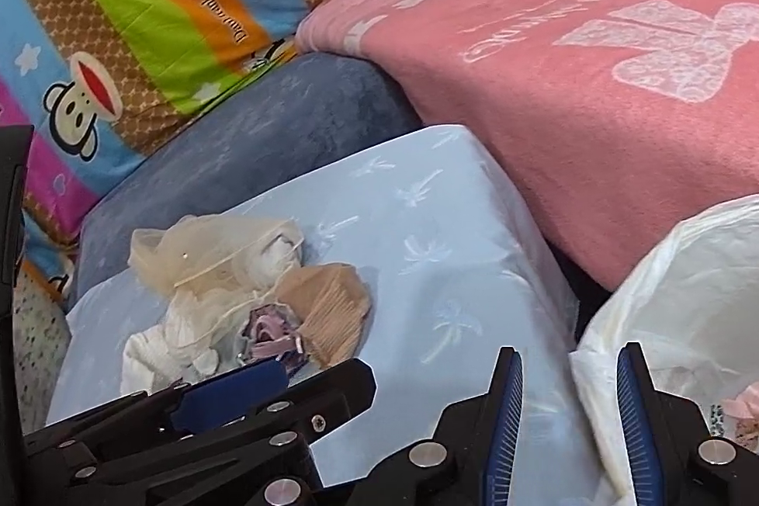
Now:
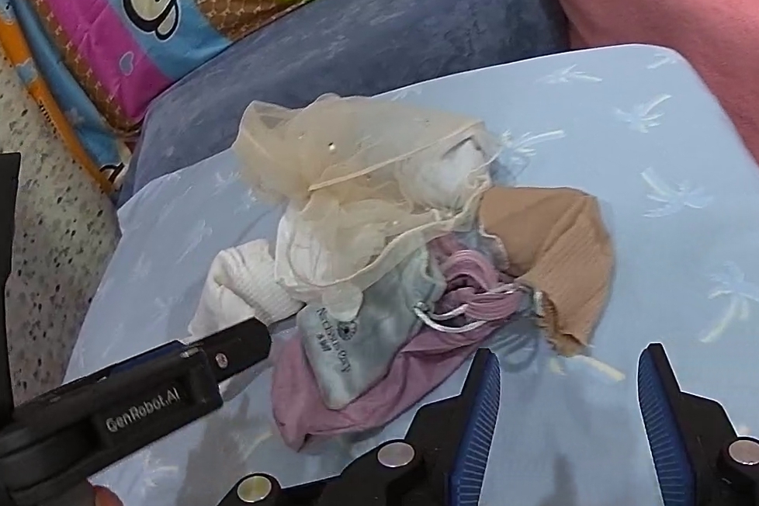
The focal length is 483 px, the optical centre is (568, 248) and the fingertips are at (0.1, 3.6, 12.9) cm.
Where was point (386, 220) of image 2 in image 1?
[224, 301]
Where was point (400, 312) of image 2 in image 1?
[234, 362]
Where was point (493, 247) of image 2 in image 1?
[285, 312]
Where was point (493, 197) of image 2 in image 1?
[288, 276]
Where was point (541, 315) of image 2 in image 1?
[310, 355]
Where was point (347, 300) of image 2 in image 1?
[208, 360]
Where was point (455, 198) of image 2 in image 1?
[272, 279]
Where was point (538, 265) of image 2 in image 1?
[306, 321]
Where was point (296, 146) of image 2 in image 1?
[164, 257]
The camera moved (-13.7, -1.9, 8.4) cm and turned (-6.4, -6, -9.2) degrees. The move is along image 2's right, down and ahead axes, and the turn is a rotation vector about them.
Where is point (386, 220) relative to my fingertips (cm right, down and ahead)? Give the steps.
Same point in image 1: (224, 301)
Lens distortion: too large to triangulate
Depth by eye ≈ 24.3 cm
Right of the camera ≈ -9.6 cm
Down from the camera ≈ -1.5 cm
Offset = (right, down, depth) - fingertips = (-9.6, -1.5, 24.3) - (0.1, 3.6, 12.9) = (-9.7, -5.1, 11.4) cm
If I closed now, would that point be between the fingertips? no
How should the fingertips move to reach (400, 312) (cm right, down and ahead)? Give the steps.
Same point in image 1: (234, 362)
Lens distortion: too large to triangulate
Depth by eye ≈ 23.0 cm
Right of the camera ≈ -8.4 cm
Down from the camera ≈ 3.2 cm
Offset = (right, down, depth) - fingertips = (-8.4, 3.2, 23.0) - (0.1, 3.6, 12.9) = (-8.5, -0.4, 10.1) cm
If I closed now, would that point be between the fingertips? no
